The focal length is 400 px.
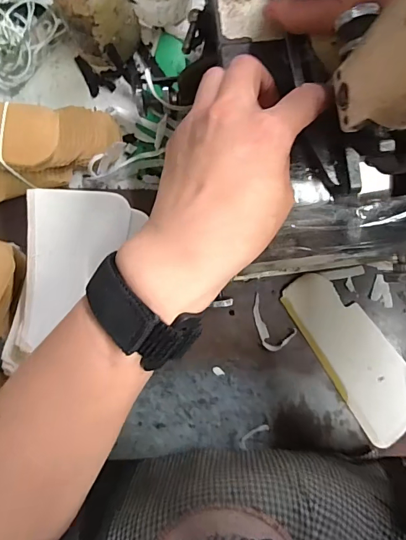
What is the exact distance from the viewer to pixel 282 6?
8.73 inches

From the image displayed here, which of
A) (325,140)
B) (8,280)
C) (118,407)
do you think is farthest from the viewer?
(8,280)

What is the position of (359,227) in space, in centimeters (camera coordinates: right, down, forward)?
(10.5, -2.9, 26.6)

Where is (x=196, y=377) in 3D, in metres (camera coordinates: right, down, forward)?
(-0.006, 0.100, 0.406)

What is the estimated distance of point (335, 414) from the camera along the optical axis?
0.41 meters

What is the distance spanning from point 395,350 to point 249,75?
12.39 inches

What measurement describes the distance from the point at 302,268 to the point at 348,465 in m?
0.18

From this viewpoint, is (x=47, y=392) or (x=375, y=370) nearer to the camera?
(x=47, y=392)

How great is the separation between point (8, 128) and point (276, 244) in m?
0.25

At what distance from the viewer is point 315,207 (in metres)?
0.26

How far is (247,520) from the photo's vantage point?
0.30 metres

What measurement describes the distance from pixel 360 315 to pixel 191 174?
0.906 feet

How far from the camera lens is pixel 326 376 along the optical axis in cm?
40.7

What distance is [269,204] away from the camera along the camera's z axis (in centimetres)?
19.2

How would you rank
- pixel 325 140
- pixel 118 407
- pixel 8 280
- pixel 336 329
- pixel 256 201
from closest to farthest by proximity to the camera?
pixel 256 201
pixel 118 407
pixel 325 140
pixel 8 280
pixel 336 329

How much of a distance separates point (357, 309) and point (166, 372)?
7.63 inches

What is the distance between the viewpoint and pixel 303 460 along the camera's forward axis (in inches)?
15.56

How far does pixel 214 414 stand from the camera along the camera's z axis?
0.41 meters

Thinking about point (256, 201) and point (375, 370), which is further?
point (375, 370)

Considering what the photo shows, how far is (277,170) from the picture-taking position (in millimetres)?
189

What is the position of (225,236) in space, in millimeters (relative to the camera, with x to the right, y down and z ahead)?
(11, -16, 189)

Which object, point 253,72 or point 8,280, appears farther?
point 8,280

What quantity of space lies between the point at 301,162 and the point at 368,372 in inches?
9.76
